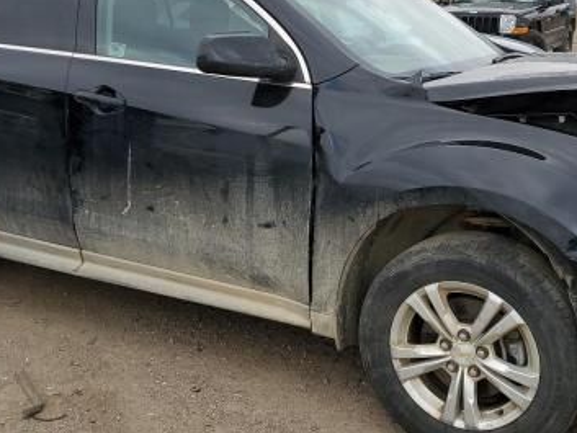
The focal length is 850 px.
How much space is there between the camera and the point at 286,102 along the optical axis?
3280mm

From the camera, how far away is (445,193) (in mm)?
2970

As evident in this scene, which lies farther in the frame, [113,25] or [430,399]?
[113,25]

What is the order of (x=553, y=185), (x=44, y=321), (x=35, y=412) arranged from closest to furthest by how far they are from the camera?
(x=553, y=185), (x=35, y=412), (x=44, y=321)

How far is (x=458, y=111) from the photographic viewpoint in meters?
3.07

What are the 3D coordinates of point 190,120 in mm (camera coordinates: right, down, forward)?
(-396, -390, 3432)

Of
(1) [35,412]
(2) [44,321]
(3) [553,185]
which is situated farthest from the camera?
(2) [44,321]

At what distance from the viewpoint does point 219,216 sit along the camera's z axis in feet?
11.3

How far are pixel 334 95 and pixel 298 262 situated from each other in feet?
2.17

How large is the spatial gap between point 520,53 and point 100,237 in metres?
2.39

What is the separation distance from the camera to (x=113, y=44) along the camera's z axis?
3.72m

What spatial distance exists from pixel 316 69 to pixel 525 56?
1467 millimetres

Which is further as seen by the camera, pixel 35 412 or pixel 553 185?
pixel 35 412

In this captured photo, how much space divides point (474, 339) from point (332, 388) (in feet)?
2.88

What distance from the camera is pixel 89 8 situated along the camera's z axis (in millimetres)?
3808

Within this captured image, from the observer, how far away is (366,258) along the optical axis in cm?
333

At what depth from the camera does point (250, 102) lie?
3.34 metres

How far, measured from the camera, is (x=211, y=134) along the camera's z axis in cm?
339

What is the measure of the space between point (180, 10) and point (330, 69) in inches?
30.9

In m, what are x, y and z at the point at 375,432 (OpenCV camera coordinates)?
(0.34, 0.84, 3.32)

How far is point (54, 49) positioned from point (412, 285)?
6.44ft

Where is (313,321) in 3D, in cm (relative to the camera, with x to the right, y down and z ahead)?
(10, 41, 338)

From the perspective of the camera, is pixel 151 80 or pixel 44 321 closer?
pixel 151 80
